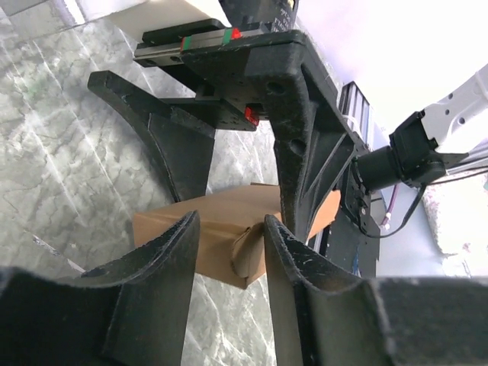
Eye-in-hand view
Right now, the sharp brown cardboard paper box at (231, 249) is 0.6 inches from the gripper tips.
